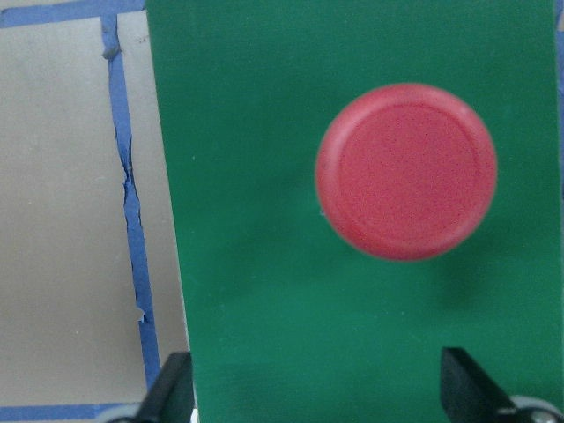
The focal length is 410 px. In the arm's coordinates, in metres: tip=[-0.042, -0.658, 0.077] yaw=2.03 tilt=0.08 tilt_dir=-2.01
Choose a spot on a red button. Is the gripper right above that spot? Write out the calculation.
Red button: pixel (406, 172)
Going straight down, the gripper lands at: (313, 353)
Error right in the image ≈ 0.031 m
Error up in the image ≈ 0.071 m
Image right, in the arm's axes = (cos(yaw), sin(yaw)) = (cos(2.03), sin(2.03)) = (-0.443, 0.896)
Image up, in the arm's axes = (-sin(yaw), cos(yaw)) = (-0.896, -0.443)
Move = error right × image right + error up × image up = 0.031 × (-0.443, 0.896) + 0.071 × (-0.896, -0.443) = (-0.077, -0.004) m
Goal = tip + move = (-0.042, -0.658) + (-0.077, -0.004) = (-0.119, -0.662) m
Length of the move = √((-0.077)² + (-0.004)²) = 0.077 m
Lined up (within 0.02 m)? 0.077 ≥ 0.02, so no
